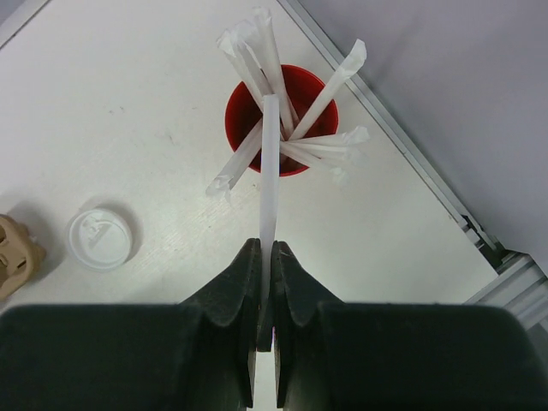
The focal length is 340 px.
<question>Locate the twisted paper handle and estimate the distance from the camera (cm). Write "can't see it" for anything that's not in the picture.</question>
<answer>can't see it</answer>
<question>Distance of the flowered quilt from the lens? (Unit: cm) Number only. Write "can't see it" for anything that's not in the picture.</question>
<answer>can't see it</answer>
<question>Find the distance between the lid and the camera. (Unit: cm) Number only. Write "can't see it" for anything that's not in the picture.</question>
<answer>48.1</answer>
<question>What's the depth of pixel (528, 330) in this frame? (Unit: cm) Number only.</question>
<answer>48.2</answer>
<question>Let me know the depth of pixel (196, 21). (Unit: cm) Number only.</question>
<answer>46.0</answer>
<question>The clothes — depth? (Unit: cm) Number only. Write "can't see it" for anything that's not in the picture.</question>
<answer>can't see it</answer>
